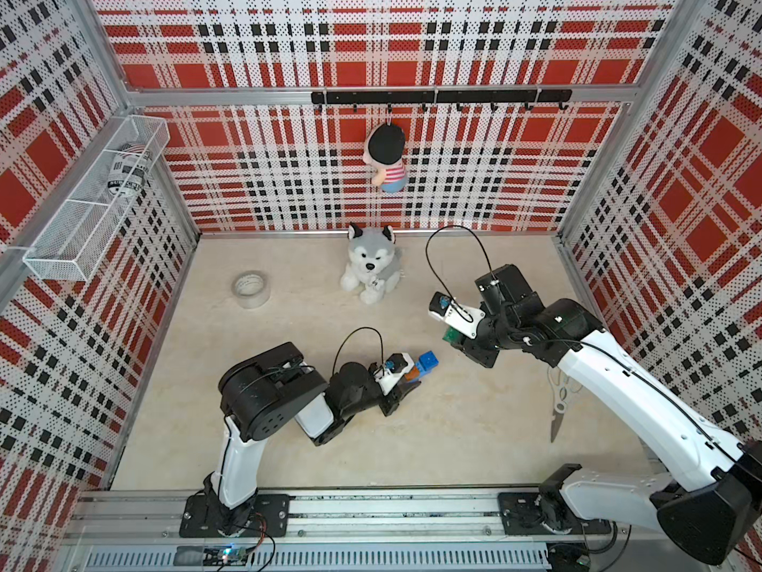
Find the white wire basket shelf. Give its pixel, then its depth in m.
(70, 245), 0.698 m
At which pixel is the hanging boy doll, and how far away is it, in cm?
(385, 146), 94.4 cm
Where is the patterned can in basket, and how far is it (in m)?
(131, 165), 0.791 m
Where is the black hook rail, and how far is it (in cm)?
(527, 97), 90.1 cm
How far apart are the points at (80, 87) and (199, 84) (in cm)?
23.2
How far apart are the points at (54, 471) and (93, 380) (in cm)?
17.4
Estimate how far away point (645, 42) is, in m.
0.85
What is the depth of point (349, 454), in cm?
83.5
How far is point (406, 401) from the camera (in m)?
0.87
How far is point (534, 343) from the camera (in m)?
0.52
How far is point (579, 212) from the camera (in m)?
1.18
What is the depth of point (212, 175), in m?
1.11
